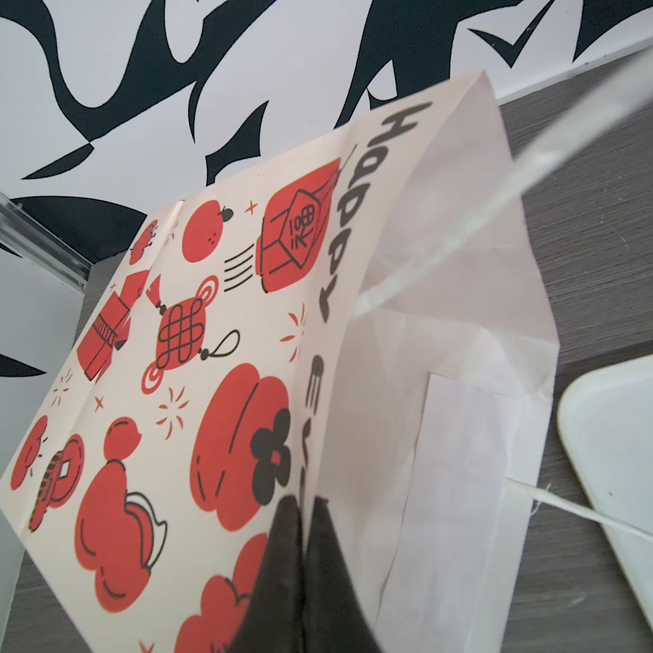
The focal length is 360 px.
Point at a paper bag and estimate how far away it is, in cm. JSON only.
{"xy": [179, 431], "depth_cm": 13.8}
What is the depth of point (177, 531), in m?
0.117
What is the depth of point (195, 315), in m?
0.166
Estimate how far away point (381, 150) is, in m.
0.100
